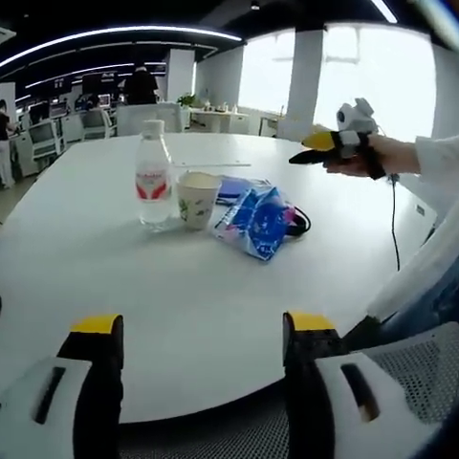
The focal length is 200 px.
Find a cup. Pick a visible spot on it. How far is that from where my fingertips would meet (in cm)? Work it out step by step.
Where the fingertips would meet: pixel (199, 305), depth ≈ 12.4 cm
Cup: pixel (198, 188), depth ≈ 29.2 cm
Ahead = object depth - fingertip depth = 29.2 - 12.4 = 16.8 cm
Right of the fingertips ≈ -0.5 cm
Down from the fingertips ≈ -10.7 cm
Straight-line distance = √(ahead² + right² + down²) = √(16.8² + (-0.5)² + (-10.7)²) = 19.9 cm
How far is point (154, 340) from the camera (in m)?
0.183
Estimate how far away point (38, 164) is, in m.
2.233
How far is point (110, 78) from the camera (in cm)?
241.1
